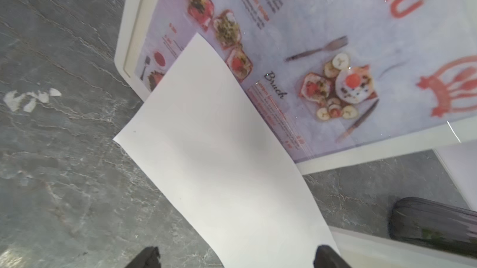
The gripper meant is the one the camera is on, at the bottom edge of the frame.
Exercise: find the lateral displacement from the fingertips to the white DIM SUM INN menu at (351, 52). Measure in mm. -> Right by 52 millimeters
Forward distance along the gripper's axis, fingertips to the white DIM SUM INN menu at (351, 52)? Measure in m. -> Approx. 0.033 meters
